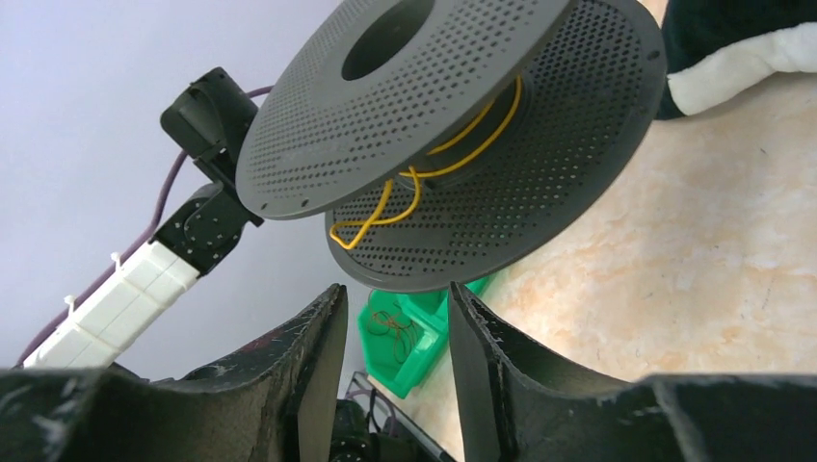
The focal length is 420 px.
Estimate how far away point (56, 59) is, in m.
0.652
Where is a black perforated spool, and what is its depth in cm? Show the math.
Pixel: (481, 221)
Endpoints: (390, 290), (659, 33)
Size in pixels = √((659 − 390)² + (290 − 33)²) = 372 px
True size ≈ 15.8 cm
Depth = focal length × true size ÷ size in pixels = 420 × 15.8 ÷ 372 = 17.8 cm
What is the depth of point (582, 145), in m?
0.164
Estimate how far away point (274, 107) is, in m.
0.234
